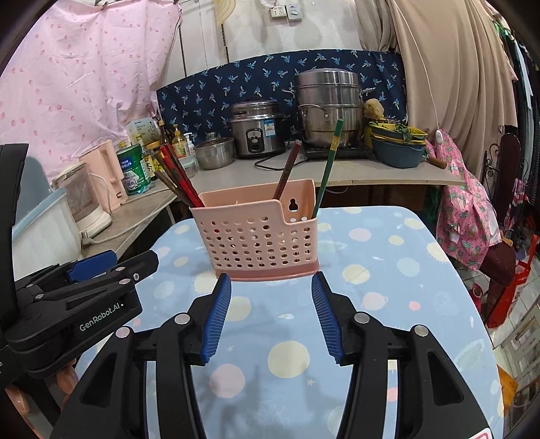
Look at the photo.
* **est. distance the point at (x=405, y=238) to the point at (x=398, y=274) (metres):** 0.11
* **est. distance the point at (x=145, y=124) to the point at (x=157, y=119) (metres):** 0.15
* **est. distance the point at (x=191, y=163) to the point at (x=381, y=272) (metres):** 0.77
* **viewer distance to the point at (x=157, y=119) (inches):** 42
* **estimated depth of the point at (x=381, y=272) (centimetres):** 31
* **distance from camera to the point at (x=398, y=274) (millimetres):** 301
